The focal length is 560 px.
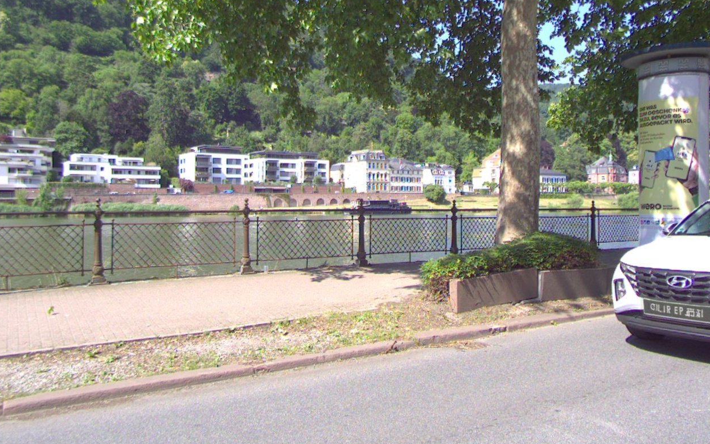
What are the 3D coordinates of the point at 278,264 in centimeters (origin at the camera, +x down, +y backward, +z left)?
(77, -1058, 146)

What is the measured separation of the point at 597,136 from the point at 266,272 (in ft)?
60.3

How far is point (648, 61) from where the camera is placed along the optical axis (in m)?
11.2

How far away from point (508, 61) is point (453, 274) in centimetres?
363

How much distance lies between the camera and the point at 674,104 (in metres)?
11.0

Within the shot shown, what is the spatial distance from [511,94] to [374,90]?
6.15 metres

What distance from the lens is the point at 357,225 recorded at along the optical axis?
1142 centimetres

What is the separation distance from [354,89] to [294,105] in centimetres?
876

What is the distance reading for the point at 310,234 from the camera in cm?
1077

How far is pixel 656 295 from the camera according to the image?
6.25m

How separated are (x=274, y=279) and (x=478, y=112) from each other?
9093 mm

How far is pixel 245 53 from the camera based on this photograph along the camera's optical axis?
29.6 ft

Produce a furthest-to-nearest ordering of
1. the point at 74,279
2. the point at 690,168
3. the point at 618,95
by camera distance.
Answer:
the point at 618,95 > the point at 690,168 > the point at 74,279

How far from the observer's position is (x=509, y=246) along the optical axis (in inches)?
311

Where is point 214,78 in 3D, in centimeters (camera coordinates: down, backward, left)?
(-235, -936, 241)

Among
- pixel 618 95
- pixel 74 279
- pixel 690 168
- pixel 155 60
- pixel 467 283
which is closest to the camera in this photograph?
pixel 467 283

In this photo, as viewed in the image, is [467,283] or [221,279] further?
[221,279]

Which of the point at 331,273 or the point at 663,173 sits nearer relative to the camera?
the point at 331,273

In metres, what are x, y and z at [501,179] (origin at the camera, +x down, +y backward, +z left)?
(-0.67, -9.14, -2.35)

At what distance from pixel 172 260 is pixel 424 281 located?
4361 millimetres

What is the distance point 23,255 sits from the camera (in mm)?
8117

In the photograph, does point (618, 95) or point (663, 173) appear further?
point (618, 95)

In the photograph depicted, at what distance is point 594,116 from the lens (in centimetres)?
2304
